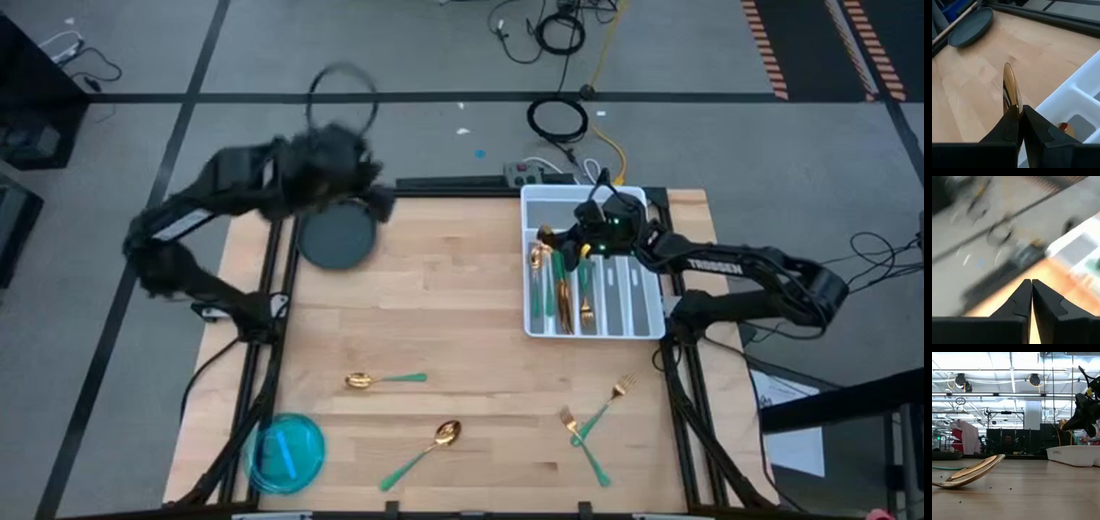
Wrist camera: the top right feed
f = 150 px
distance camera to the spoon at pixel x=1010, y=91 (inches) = 4.3
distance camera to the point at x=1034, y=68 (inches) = 11.7
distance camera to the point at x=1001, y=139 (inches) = 2.4
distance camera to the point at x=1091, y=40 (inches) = 10.8
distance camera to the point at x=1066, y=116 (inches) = 8.1
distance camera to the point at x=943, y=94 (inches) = 15.7
